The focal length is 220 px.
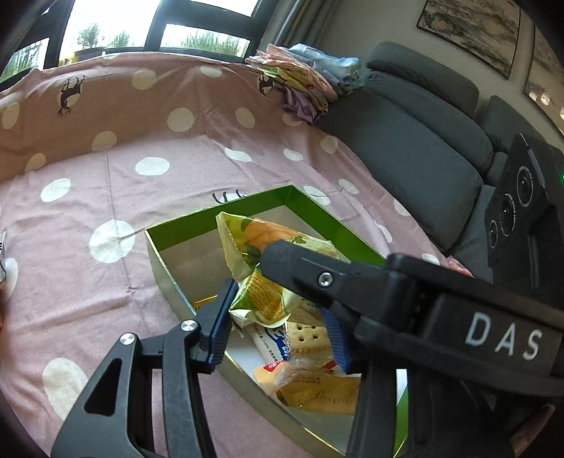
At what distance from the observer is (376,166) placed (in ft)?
2.035

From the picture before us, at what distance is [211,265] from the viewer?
233mm

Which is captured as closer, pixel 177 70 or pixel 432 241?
pixel 177 70

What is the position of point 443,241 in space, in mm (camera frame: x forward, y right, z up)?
(561, 521, -37)

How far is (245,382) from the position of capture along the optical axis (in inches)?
4.26

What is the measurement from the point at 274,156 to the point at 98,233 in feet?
1.444

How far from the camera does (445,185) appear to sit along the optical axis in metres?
0.545

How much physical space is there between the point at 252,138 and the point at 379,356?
0.562 m

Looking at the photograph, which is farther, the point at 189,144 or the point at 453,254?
the point at 453,254

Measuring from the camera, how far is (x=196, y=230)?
20.4 cm

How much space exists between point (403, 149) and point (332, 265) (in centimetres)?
71.7

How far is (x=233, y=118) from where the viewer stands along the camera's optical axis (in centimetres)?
51.4

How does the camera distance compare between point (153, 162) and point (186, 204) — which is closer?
point (186, 204)

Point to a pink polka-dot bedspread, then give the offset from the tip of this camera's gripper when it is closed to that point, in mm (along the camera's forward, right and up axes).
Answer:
(106, 169), offset (151, -319, 145)

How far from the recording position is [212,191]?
13.20 inches

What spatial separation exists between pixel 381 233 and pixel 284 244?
40.7 centimetres

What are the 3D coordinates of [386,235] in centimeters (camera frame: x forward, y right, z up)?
(45.4, 23.5, -1.2)

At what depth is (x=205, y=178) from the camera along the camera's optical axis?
35.4cm
